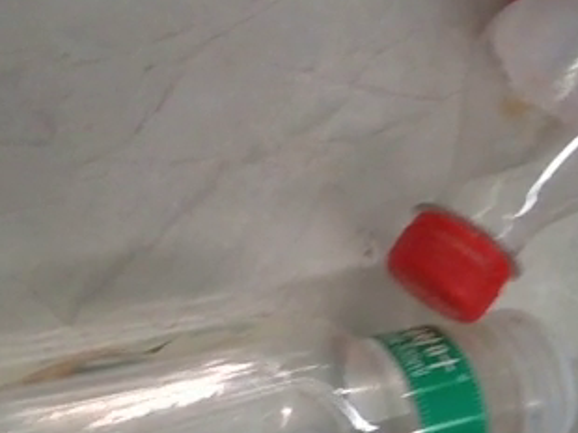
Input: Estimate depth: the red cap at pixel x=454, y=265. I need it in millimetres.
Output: 193 millimetres.
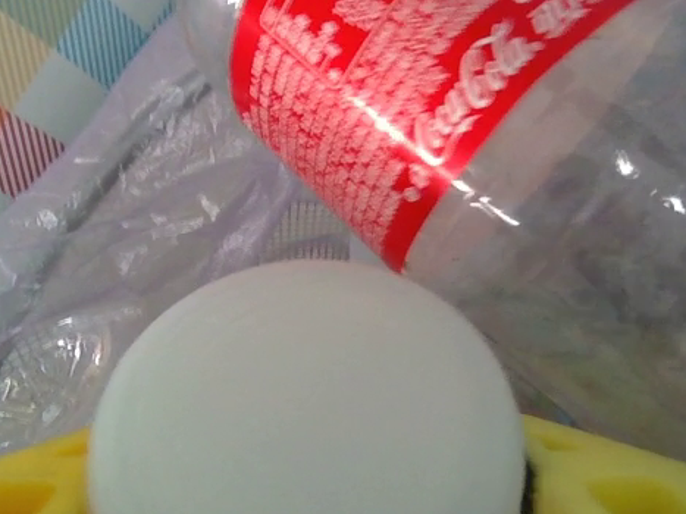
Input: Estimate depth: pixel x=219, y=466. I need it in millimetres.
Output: 61 millimetres.
